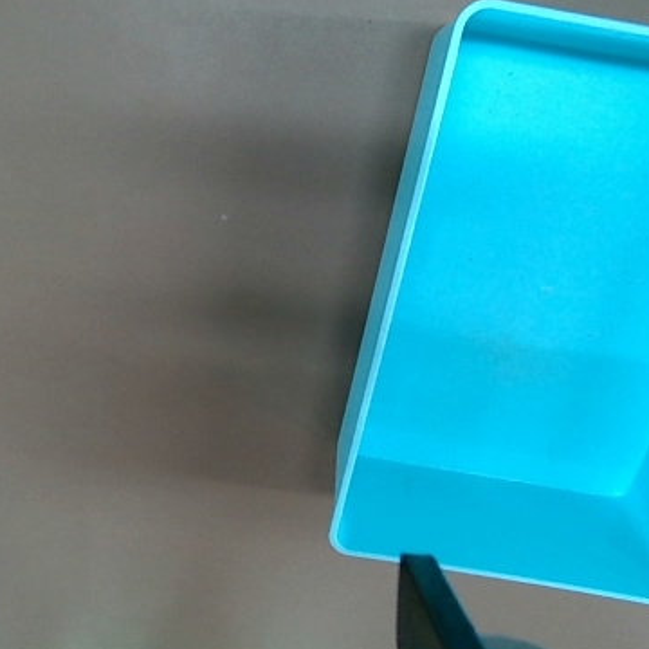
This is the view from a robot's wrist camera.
Query: Left of the end effector or right of it, where's the teal bin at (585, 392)?
Result: Right
Query: If I'm looking through this camera, how far away is the teal bin? Roughly is fine.
Result: Around 49 centimetres
